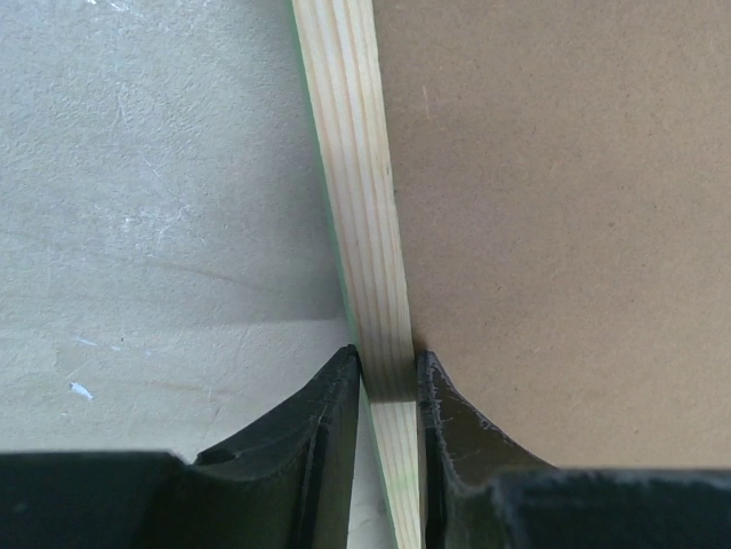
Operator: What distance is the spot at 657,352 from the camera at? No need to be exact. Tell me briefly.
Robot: About 181mm from the camera.
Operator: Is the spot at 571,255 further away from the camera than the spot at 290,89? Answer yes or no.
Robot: yes
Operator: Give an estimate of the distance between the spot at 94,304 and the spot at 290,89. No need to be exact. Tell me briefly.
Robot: The distance is about 83mm.
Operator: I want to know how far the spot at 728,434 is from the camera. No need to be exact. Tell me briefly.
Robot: It's 219mm away.
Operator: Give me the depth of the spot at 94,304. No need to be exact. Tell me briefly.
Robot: The depth is 147mm.
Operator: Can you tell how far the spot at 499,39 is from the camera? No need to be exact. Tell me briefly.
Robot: Around 118mm.
